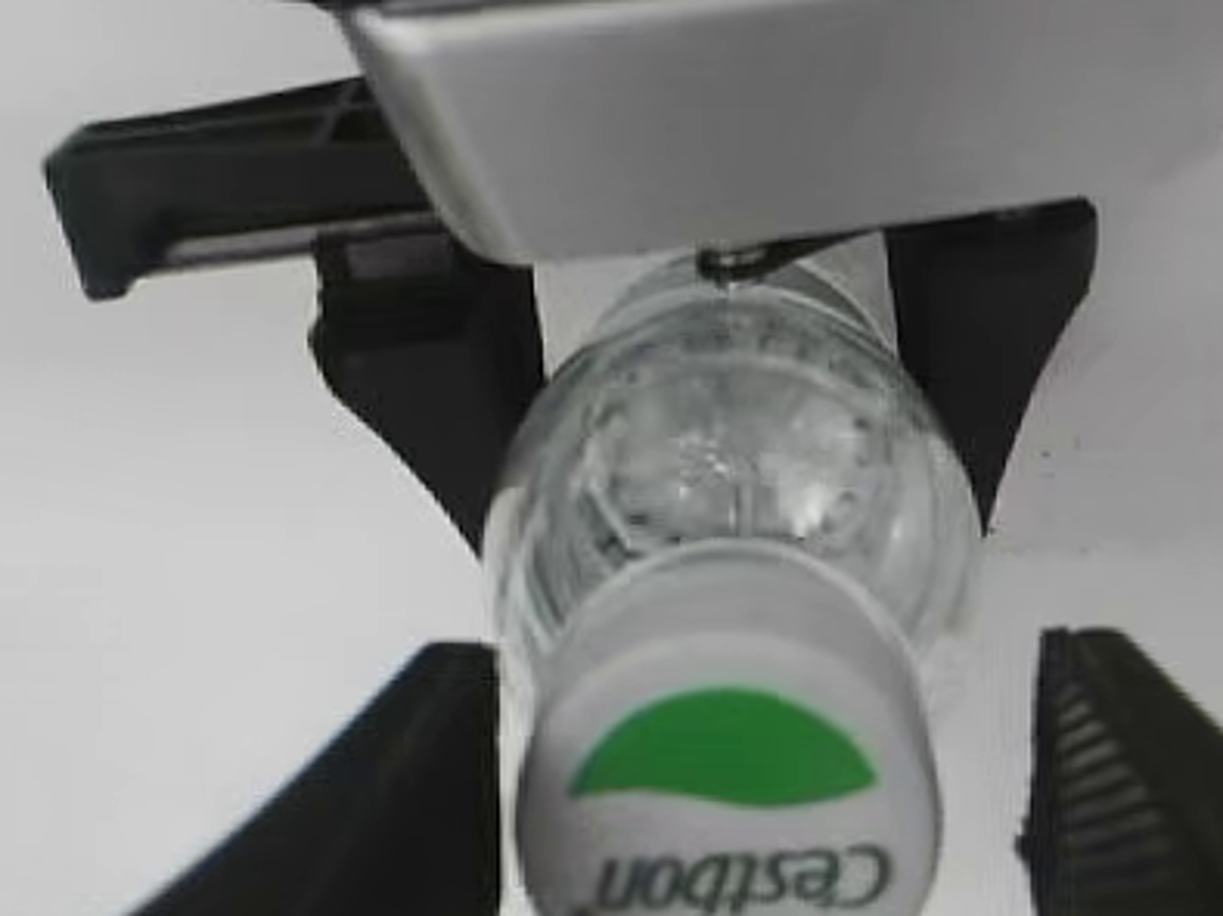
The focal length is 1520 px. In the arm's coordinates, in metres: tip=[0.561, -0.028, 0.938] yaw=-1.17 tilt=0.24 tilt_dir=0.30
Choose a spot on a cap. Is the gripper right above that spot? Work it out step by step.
Cap: pixel (721, 815)
Going straight down, the gripper lands at: (772, 750)
Offset right in the image: about -0.004 m
Offset up in the image: about 0.002 m
Image right, in the arm's axes = (cos(yaw), sin(yaw)) = (cos(-1.17), sin(-1.17)) = (0.390, -0.921)
Image up, in the arm's axes = (-sin(yaw), cos(yaw)) = (0.921, 0.390)
Move = offset right * image right + offset up * image up = -0.004 * (0.390, -0.921) + 0.002 * (0.921, 0.390) = (0.000, 0.004) m
New position = tip + move = (0.561, -0.028) + (0.000, 0.004) = (0.561, -0.024) m
Length of the move = sqrt(0.000^2 + 0.004^2) = 0.004 m
Lined up (within 0.02 m)? 0.004 < 0.02, so yes
